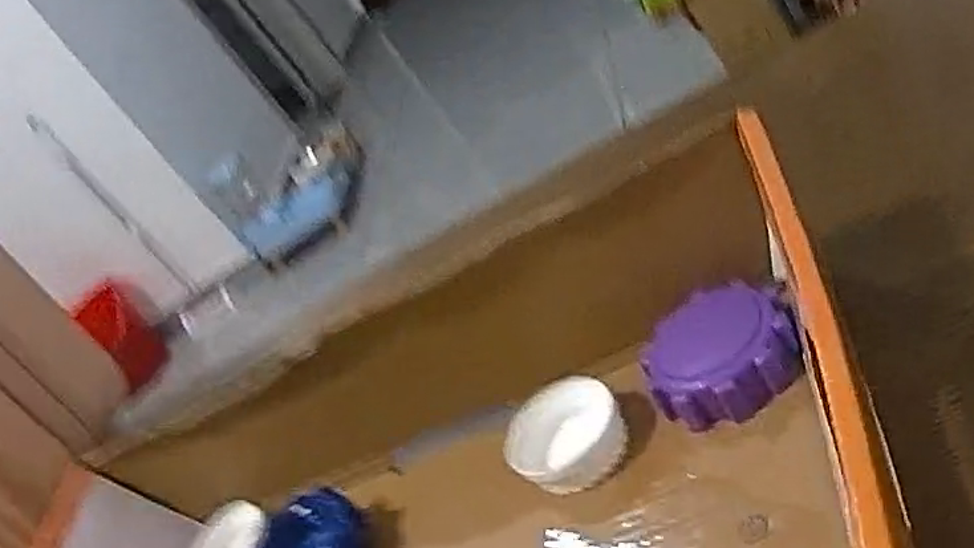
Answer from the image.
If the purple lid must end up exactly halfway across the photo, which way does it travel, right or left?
left
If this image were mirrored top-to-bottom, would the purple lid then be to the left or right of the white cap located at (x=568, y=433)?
right
